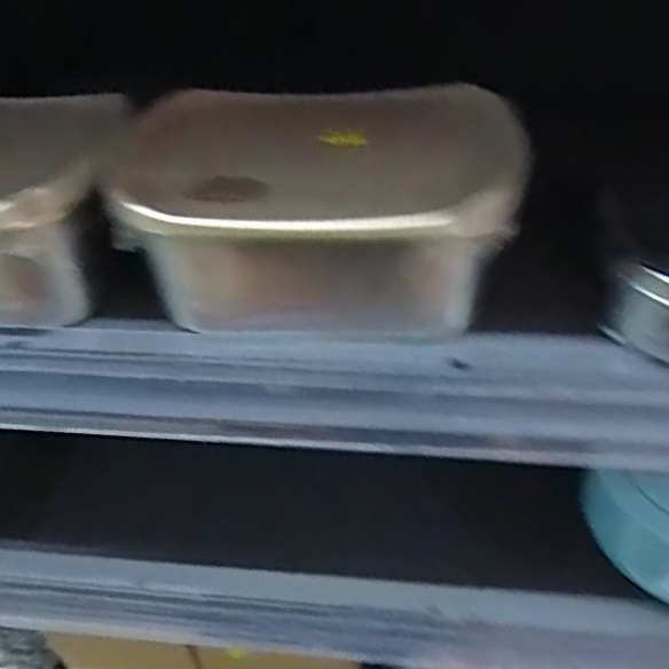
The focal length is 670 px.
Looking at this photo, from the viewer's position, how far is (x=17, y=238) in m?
0.296

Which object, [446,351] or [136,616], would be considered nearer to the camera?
[446,351]

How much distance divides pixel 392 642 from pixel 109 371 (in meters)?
0.292

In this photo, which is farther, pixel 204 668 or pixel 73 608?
pixel 204 668

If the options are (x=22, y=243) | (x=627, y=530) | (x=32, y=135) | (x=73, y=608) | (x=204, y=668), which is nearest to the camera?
(x=22, y=243)

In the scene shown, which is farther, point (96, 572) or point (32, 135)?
point (96, 572)

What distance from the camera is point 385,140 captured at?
1.084ft

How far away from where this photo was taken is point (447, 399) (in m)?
0.315

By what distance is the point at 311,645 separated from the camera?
476mm

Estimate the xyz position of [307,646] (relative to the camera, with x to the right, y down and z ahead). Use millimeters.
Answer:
(-19, 223, 476)

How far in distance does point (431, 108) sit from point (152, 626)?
1.333 feet

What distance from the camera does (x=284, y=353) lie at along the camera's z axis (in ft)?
1.056

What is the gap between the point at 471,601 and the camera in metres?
0.472

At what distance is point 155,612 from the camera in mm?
488

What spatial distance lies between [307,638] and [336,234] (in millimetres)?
331

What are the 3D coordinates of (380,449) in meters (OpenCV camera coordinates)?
(0.023, 0.057, 0.328)

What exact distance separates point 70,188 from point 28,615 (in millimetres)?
355

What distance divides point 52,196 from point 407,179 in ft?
0.528

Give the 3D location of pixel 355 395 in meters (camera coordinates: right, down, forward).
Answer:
(0.010, 0.030, 0.322)

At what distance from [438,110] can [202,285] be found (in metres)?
0.141

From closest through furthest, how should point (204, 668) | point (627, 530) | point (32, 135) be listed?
point (32, 135)
point (627, 530)
point (204, 668)

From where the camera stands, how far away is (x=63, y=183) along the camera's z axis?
296mm

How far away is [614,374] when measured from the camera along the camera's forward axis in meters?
0.302
